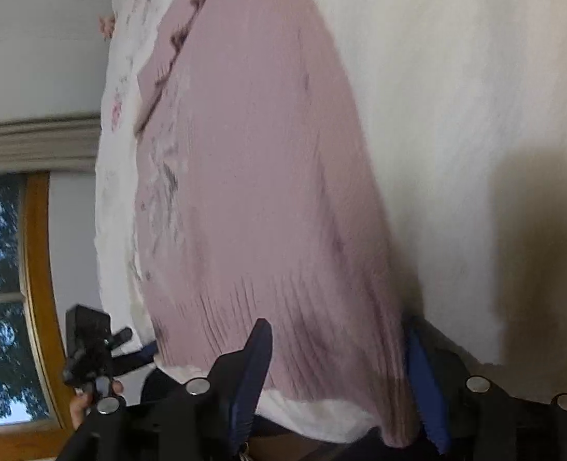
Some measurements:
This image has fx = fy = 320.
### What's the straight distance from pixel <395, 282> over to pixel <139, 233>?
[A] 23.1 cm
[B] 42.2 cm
[B]

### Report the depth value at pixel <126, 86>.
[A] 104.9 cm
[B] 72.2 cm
[B]

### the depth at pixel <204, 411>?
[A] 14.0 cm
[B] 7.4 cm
[B]

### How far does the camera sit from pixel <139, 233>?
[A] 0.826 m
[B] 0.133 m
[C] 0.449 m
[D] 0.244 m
[C]

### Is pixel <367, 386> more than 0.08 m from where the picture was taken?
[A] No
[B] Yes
[B]

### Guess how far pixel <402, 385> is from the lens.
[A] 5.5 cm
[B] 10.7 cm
[B]

